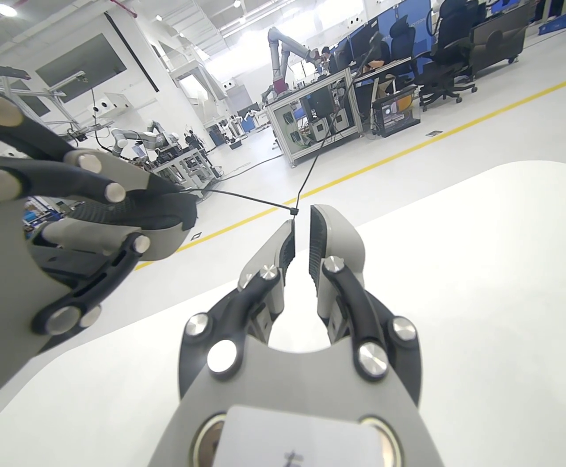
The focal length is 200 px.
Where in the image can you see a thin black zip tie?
[294, 211]

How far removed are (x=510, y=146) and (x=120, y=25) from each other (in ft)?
25.815

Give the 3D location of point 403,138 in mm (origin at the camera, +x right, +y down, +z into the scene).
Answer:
(1249, -975, 2376)

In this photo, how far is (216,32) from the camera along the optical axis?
5.390 meters

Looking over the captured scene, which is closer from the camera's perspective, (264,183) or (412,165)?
(412,165)

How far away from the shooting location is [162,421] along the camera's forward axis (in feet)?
0.771

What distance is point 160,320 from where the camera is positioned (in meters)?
0.376

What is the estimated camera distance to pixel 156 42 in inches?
200.96

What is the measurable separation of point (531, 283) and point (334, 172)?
225.1cm

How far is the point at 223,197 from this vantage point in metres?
3.327

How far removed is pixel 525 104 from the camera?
188.4 centimetres

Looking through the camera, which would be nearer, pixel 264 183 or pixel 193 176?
pixel 264 183

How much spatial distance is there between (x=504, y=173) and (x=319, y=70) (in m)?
3.399

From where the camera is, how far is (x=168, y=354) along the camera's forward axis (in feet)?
1.017

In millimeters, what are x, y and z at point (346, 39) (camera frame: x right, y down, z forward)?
(655, -2517, 2771)

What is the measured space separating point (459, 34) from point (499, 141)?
2.029m

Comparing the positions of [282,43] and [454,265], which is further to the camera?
[282,43]

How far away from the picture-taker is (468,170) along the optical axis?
144.4cm
